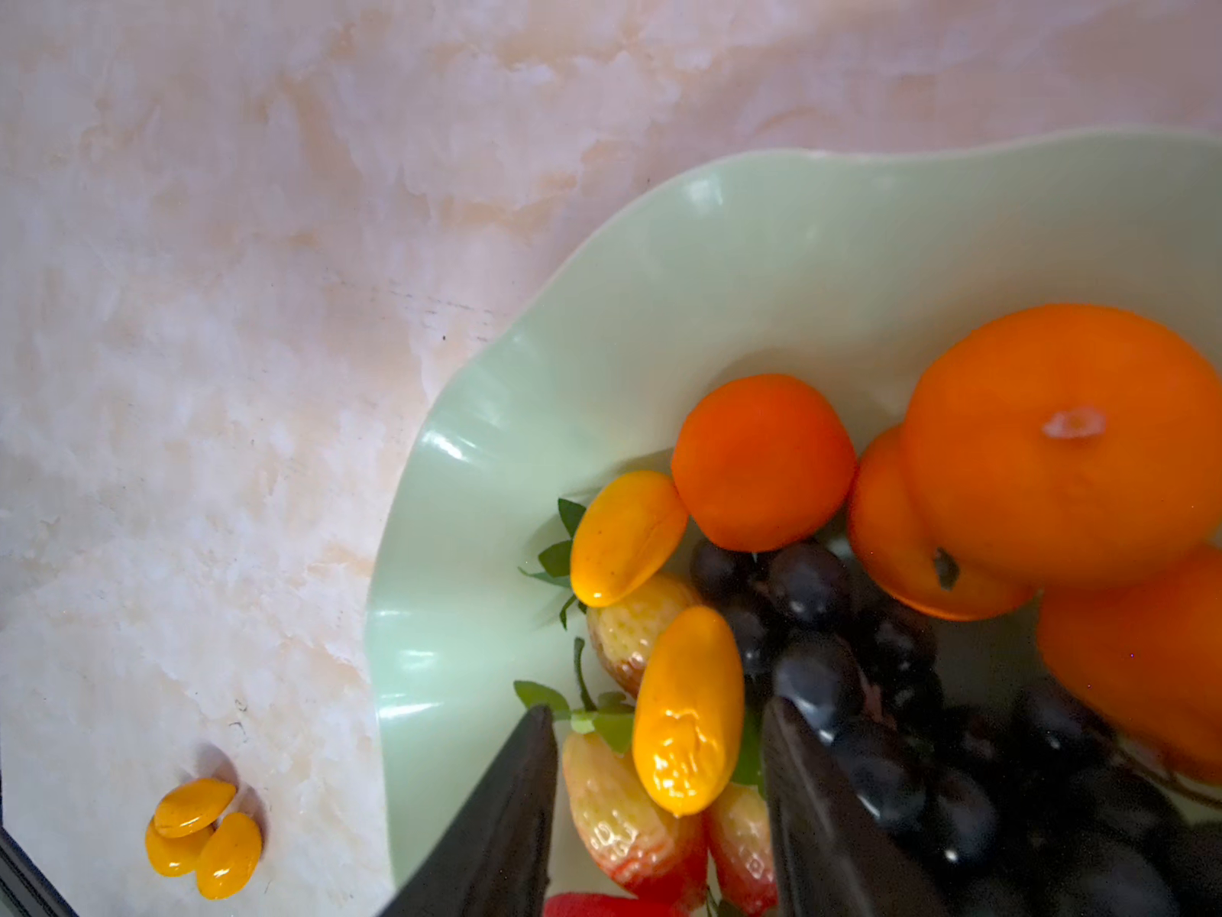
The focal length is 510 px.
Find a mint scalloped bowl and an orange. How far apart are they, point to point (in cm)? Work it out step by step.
Mint scalloped bowl: at (818, 265), depth ≈ 9.3 cm
Orange: at (762, 453), depth ≈ 11.0 cm
Difference across the image ≈ 3.3 cm
Depth difference = 11.0 - 9.3 = 1.7 cm
Distance = sqrt(difference across the image^2 + depth difference^2) = sqrt(3.3^2 + 1.7^2) = 3.7 cm
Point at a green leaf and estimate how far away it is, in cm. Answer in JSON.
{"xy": [568, 510], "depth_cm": 14.0}
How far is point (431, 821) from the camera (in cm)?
13.7
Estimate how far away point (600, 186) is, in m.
0.165
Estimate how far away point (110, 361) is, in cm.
28.9
